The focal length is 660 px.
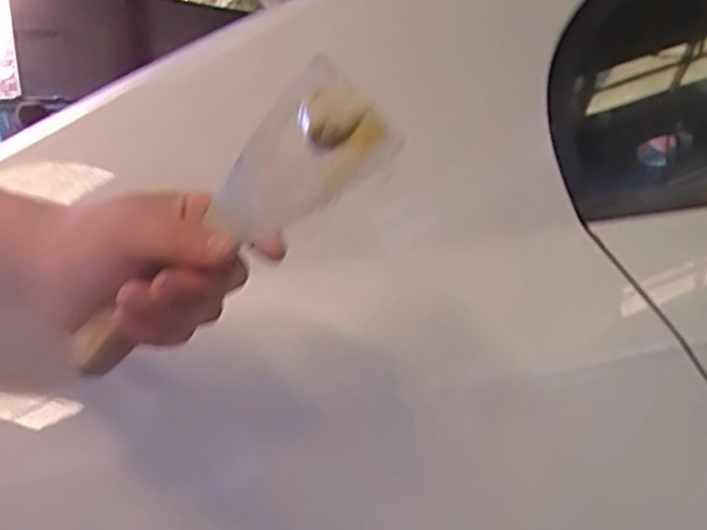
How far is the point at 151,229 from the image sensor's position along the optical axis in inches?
12.44

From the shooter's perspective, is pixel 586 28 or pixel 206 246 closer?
pixel 206 246

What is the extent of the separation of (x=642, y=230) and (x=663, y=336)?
0.469 ft

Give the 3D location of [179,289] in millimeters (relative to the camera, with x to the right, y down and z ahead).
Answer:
(-82, 12, 310)

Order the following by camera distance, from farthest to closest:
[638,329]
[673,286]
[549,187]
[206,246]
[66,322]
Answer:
1. [673,286]
2. [549,187]
3. [638,329]
4. [66,322]
5. [206,246]

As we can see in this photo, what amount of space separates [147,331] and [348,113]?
142 mm

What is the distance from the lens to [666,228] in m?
0.656

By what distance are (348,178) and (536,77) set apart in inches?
17.24

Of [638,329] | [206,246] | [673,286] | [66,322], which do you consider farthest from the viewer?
[673,286]

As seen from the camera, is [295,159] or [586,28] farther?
[586,28]

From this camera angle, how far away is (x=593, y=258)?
1.776ft

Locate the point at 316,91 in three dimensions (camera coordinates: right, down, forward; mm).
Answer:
(-17, -82, 311)

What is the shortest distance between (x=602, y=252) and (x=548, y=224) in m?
0.051

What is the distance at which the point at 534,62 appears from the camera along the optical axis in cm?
67.0

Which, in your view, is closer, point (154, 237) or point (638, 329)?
point (154, 237)

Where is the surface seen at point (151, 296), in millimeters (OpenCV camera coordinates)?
(-93, 15, 305)

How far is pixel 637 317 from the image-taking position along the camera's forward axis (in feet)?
1.692

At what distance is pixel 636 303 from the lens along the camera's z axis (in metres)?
0.532

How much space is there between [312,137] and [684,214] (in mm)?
471

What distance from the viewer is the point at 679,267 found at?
750 millimetres

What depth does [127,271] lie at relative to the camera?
12.79 inches

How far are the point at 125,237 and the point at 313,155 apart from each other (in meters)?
0.100

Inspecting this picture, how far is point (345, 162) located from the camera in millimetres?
296
